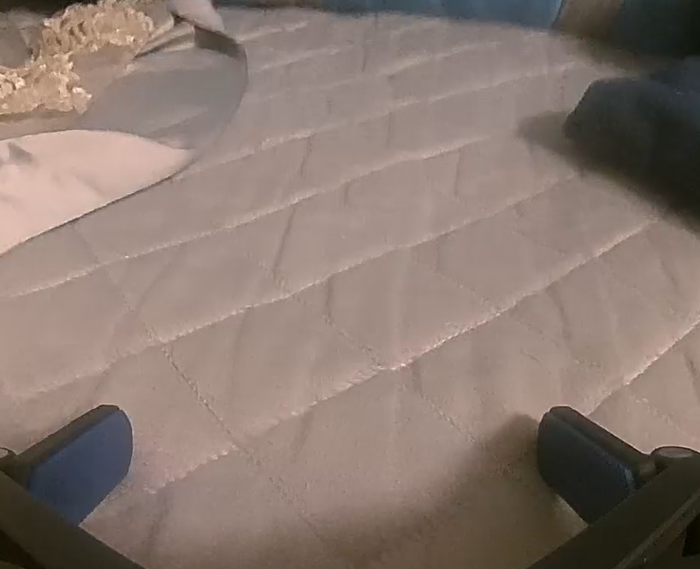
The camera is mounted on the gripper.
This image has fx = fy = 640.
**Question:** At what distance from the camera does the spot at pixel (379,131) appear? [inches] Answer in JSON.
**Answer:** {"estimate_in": 8.4}

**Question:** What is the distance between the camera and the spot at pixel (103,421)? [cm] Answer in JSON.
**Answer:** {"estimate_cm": 10.6}

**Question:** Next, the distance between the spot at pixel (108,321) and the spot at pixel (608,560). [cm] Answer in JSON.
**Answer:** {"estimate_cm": 11.6}

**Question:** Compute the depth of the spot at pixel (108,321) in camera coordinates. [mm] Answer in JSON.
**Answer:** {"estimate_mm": 139}

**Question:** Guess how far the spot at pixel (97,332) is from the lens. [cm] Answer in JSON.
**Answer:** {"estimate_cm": 13.6}

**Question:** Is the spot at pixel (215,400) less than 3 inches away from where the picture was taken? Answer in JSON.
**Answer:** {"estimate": false}

